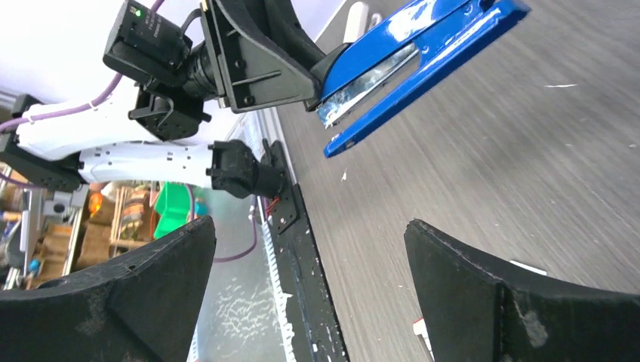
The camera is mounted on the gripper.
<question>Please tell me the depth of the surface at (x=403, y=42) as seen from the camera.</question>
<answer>about 7.2 inches</answer>
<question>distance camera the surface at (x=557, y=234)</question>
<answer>about 11.3 inches</answer>
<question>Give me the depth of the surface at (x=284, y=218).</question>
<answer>about 23.8 inches</answer>
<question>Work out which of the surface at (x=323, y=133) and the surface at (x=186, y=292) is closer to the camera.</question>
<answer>the surface at (x=186, y=292)</answer>
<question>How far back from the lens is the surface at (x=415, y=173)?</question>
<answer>about 16.4 inches</answer>
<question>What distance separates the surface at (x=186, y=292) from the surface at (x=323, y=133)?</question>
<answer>about 19.3 inches</answer>
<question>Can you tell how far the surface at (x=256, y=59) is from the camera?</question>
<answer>about 10.1 inches</answer>
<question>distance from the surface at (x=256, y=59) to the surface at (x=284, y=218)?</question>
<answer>about 15.1 inches</answer>
